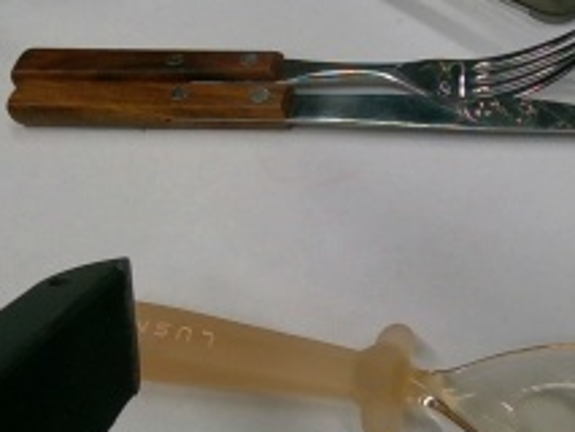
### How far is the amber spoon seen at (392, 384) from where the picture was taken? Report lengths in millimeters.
119 mm

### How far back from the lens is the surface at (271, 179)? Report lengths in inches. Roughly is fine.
7 in

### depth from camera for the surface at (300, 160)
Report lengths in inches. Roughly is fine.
7 in

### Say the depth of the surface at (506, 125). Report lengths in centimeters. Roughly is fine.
17 cm

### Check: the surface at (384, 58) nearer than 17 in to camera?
yep

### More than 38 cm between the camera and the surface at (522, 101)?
nope

